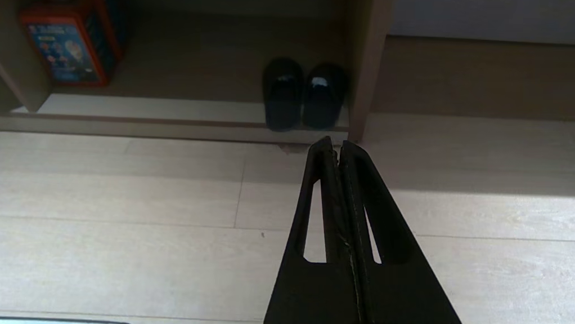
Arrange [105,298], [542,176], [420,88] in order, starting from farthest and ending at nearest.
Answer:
1. [420,88]
2. [542,176]
3. [105,298]

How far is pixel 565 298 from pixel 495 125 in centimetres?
48.9

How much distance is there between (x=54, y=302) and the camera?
714 mm

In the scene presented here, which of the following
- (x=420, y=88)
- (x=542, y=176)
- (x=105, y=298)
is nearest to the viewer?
(x=105, y=298)

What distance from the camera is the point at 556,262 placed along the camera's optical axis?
0.753 metres

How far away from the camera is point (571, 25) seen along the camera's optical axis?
3.847ft

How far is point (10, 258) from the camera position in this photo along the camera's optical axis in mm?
772

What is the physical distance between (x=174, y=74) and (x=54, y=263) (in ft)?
1.782

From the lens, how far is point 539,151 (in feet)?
3.095

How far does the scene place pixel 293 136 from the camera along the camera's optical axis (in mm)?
936

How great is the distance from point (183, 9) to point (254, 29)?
10.12 inches

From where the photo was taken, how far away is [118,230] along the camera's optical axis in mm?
811

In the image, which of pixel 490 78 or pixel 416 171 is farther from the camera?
pixel 490 78

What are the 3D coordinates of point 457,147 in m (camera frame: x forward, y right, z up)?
(0.952, 0.460, 0.040)

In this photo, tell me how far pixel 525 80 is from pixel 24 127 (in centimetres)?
147.0

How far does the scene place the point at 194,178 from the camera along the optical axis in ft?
2.939

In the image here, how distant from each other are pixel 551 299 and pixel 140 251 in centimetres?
86.5

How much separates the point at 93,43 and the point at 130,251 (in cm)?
52.0

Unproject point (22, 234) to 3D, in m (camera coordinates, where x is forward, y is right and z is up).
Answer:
(0.804, -0.571, -0.157)

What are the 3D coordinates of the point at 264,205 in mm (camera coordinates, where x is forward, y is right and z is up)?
(850, -54, -101)

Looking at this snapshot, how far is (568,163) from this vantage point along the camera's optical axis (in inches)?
36.20

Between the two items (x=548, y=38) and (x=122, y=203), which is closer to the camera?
(x=122, y=203)

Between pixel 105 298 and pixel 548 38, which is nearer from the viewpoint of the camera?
pixel 105 298
